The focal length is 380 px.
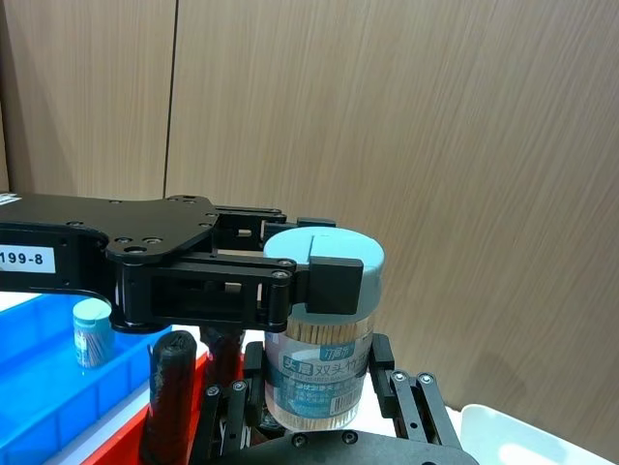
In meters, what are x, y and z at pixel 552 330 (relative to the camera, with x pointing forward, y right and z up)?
(0.493, 0.319, -0.128)

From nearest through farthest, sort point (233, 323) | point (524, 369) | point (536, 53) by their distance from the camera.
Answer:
1. point (233, 323)
2. point (536, 53)
3. point (524, 369)

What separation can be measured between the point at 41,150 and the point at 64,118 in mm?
103

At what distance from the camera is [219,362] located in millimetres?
438

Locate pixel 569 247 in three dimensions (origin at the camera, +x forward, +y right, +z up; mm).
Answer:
(461, 319, -18)

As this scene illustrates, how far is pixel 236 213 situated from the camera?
0.620ft

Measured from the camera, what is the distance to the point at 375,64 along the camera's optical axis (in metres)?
0.489

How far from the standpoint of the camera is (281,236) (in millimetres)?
148

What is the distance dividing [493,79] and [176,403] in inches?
19.25

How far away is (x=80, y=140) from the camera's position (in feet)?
2.346

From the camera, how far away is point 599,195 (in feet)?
1.427

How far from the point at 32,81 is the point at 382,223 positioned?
711 millimetres

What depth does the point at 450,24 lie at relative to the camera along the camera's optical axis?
0.446m

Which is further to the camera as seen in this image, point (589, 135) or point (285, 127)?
point (285, 127)

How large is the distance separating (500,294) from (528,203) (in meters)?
0.126

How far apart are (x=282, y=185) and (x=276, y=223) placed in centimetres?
40.1

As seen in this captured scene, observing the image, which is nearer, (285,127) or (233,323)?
(233,323)

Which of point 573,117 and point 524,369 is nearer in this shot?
point 573,117

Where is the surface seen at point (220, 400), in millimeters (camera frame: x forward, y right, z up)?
(136, -32, -60)

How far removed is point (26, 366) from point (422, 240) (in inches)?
21.43

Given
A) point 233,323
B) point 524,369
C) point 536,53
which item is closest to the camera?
point 233,323

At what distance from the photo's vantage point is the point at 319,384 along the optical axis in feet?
0.458

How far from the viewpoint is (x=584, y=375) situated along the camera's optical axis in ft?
1.616
